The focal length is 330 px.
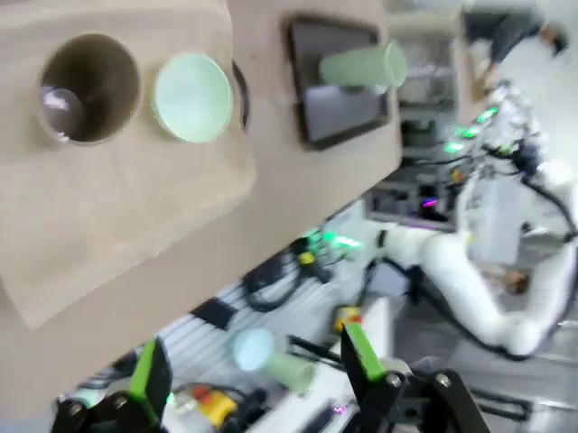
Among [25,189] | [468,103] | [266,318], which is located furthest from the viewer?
[468,103]

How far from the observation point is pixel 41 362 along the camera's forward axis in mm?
319

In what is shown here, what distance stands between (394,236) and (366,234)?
0.091 meters

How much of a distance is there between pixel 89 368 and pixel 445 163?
2.345 meters

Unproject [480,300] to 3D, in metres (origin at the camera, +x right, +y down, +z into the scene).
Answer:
(0.483, 0.188, 0.683)

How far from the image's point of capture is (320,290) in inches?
40.12

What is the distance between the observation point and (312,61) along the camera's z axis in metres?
0.611

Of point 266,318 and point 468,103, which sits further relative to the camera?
point 468,103

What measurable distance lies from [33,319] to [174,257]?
0.735 ft

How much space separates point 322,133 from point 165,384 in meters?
0.622

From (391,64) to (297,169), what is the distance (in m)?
0.293

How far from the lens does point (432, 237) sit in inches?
33.40

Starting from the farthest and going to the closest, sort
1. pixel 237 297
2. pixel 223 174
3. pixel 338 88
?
pixel 237 297
pixel 338 88
pixel 223 174

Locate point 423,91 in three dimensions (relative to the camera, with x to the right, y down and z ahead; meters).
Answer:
(1.743, -1.636, 3.561)

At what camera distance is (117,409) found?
8.7 cm

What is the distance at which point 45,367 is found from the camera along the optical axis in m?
0.323

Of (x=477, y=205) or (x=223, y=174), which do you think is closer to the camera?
(x=223, y=174)

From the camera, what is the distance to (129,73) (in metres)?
0.222

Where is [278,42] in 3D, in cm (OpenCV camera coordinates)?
(-0.6, -33.3, 53.8)

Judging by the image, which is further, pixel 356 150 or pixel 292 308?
pixel 292 308

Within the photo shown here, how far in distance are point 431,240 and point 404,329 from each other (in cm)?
335.3

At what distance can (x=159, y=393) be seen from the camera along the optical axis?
113mm

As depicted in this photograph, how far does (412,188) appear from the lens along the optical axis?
2.358m
